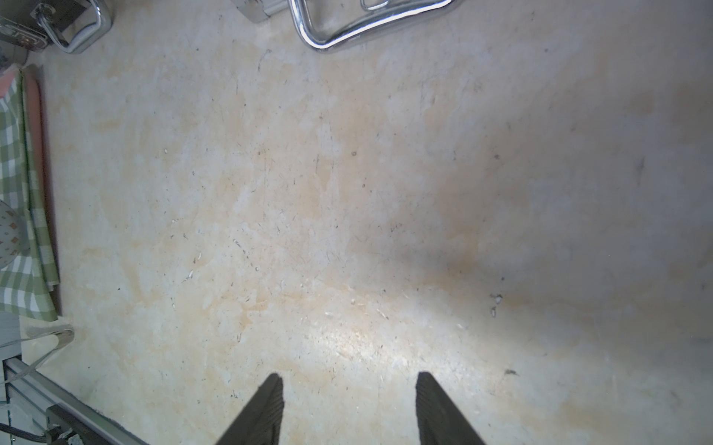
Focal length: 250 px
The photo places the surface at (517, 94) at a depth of 123 millimeters.
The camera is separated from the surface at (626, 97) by 107 millimeters.
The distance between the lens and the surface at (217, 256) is 219 millimeters.
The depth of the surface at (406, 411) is 156 millimeters.
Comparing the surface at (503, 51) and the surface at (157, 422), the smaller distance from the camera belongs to the surface at (503, 51).
